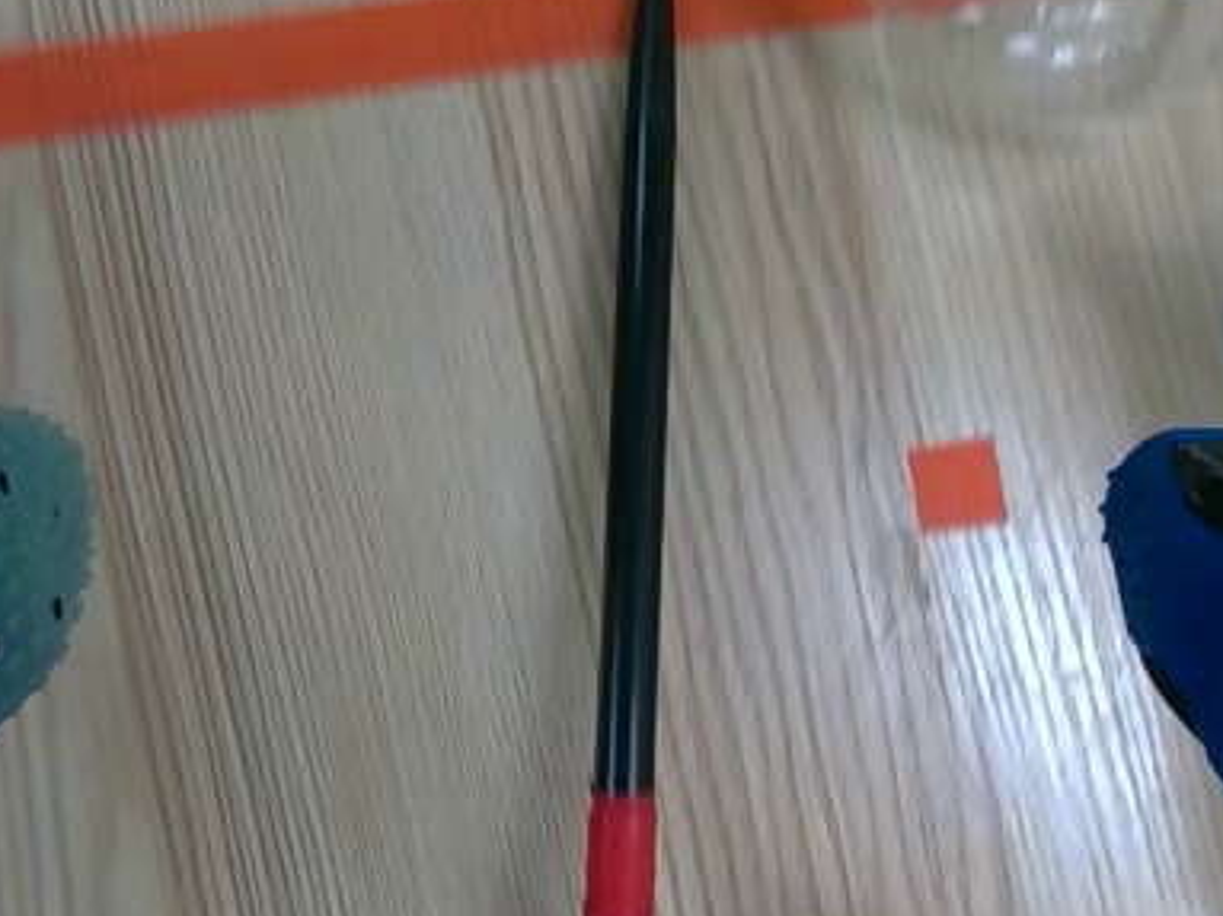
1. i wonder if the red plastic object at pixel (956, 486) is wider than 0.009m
Yes.
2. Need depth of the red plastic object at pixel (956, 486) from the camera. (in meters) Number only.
0.270
